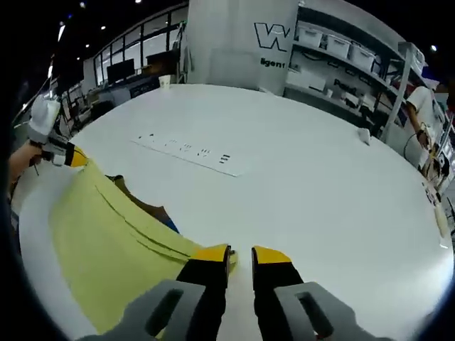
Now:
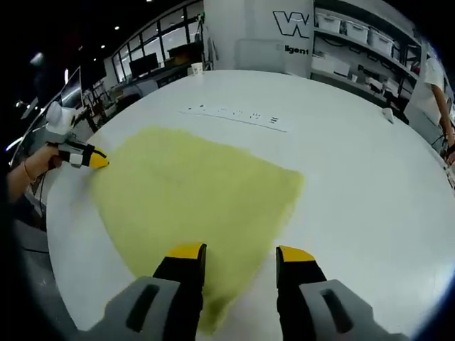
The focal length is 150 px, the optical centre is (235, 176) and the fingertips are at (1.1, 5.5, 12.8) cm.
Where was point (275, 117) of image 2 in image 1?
[227, 155]
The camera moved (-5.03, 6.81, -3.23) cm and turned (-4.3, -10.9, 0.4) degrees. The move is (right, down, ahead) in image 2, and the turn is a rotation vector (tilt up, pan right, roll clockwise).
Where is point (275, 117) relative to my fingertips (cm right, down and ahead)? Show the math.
In image 1: (227, 155)
Lens distortion: too large to triangulate
Estimated depth ≈ 30.5 cm
Right of the camera ≈ 9.0 cm
Down from the camera ≈ -13.1 cm
From the fingertips = (right, down, depth) − fingertips = (9.0, -13.1, 30.5) − (1.1, 5.5, 12.8) = (7.9, -18.6, 17.7) cm
Between the fingers? no
